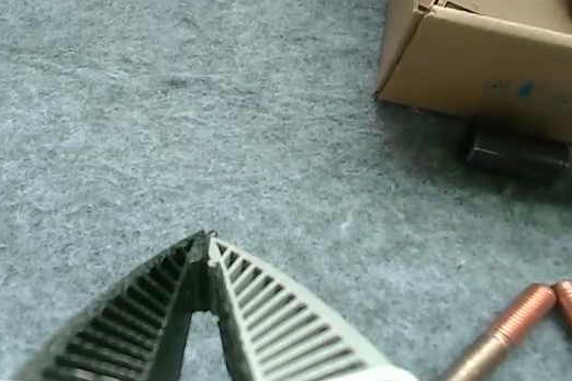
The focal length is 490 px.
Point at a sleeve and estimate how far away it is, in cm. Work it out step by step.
Position in the image: (516, 152)
Edge pixels: (510, 176), (521, 135)
Size in the image = sqrt((521 - 510)**2 + (176 - 135)**2) = 42 px
Real size ~ 1.6 cm
Depth = focal length * real size / size in the image = 490 * 1.6 / 42 = 18.7 cm
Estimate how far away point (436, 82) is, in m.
0.187
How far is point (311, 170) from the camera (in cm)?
19.3
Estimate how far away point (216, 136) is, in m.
0.199
